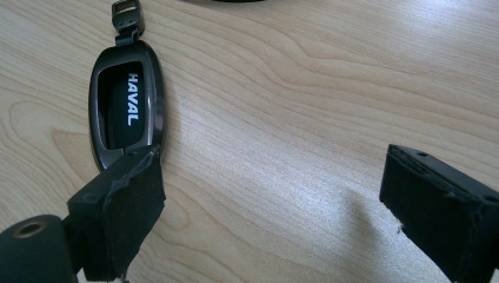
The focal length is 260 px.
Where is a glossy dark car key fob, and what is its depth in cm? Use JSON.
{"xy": [127, 89], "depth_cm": 14.6}
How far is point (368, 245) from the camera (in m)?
0.106
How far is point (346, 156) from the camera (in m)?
0.125
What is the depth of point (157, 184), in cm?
8.6
